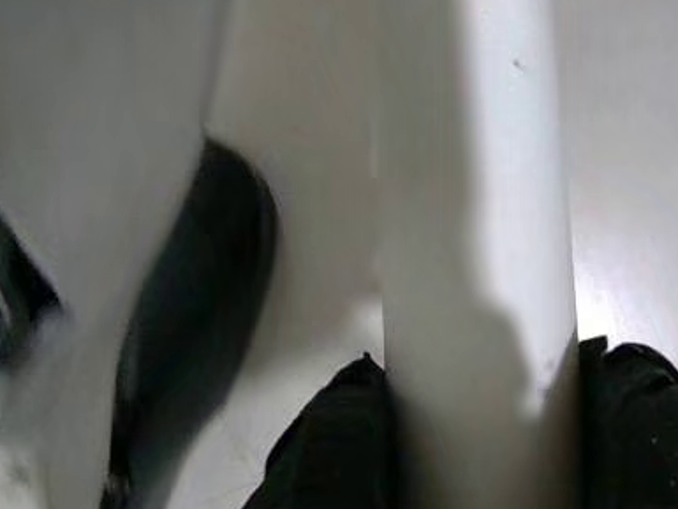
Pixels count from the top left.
### I'd like the distance from the camera to the white round table leg at (471, 213). Report lengths in millimetres. Answer in JSON.
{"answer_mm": 86}

### I'd like the distance from the camera to the point at (384, 39). Report lengths in millimetres. Answer in JSON.
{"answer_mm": 96}

### I'd like the distance from the camera to the point at (469, 486). Report lengths in millimetres. Answer in JSON.
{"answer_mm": 82}

### I'd like the distance from the camera to the point at (661, 439). Report lengths in millimetres. Answer in JSON.
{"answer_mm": 68}

